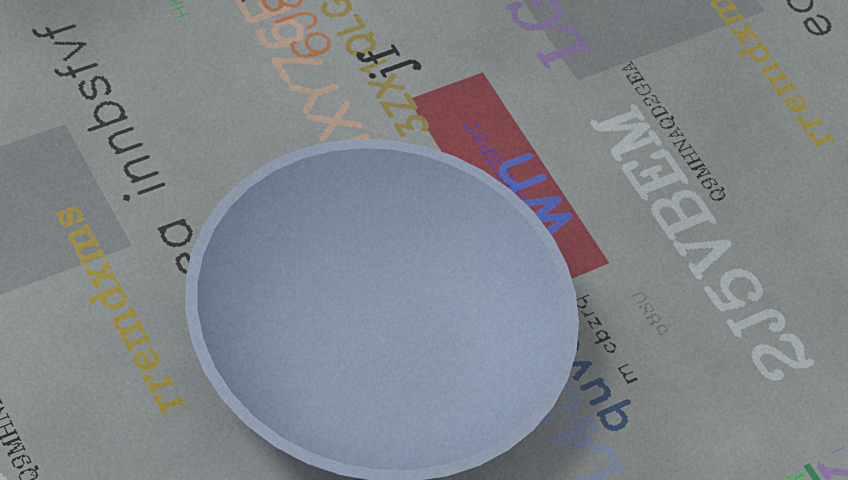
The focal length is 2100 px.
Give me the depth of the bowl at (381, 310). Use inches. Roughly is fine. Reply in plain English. The camera is 21 in from the bowl at (381, 310).
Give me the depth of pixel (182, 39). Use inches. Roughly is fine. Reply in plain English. The camera is 23 in from pixel (182, 39).
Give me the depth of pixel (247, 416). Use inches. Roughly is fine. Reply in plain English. The camera is 20 in from pixel (247, 416).
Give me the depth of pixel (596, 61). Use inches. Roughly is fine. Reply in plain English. The camera is 24 in from pixel (596, 61).
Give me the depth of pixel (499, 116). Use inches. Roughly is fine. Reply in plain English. The camera is 23 in from pixel (499, 116).
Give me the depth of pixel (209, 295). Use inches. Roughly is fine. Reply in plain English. The camera is 21 in from pixel (209, 295).
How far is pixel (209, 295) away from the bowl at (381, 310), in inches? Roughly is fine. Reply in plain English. Looks like 2 in.
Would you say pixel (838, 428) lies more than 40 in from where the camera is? No
